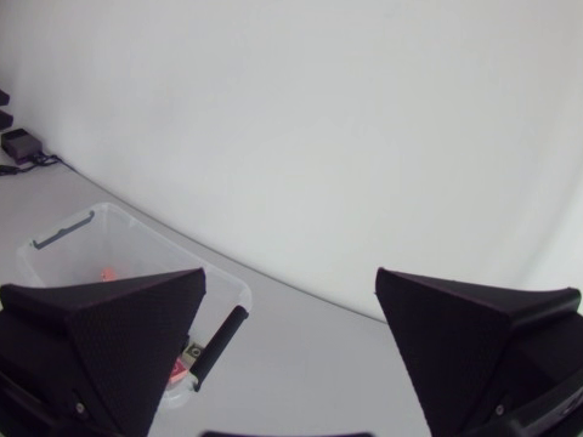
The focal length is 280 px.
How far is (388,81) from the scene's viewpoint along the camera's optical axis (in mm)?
418

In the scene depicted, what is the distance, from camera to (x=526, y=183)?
0.411 meters

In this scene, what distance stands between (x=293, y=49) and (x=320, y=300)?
0.532 m

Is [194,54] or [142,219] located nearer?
[194,54]

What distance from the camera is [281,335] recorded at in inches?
19.54

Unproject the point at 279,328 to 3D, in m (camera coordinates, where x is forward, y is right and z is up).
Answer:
(0.512, -0.023, -0.216)

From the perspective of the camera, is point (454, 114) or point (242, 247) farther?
point (242, 247)

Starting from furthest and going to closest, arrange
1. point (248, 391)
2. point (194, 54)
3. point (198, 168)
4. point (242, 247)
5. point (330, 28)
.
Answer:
1. point (242, 247)
2. point (198, 168)
3. point (194, 54)
4. point (330, 28)
5. point (248, 391)

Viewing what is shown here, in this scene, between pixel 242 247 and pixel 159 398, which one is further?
pixel 242 247

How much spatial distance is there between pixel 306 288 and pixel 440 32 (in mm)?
611

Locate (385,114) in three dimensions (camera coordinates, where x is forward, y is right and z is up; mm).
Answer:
(443, 166, 182)

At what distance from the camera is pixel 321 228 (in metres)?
0.565

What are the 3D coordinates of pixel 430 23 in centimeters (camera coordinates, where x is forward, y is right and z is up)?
(35.0, 24.5, 33.9)

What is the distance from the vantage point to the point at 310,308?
1.918 ft

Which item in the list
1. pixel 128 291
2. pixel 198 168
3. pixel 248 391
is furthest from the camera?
pixel 198 168

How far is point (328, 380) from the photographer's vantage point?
0.434 m

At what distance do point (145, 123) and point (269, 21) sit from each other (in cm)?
37.1

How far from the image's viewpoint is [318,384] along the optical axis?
0.423 meters

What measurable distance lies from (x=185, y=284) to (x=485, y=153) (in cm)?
53.6

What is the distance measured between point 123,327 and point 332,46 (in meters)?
0.499

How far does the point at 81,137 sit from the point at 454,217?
3.318 feet

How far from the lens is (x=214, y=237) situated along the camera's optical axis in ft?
2.111

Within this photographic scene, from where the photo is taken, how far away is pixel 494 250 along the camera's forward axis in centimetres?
48.4
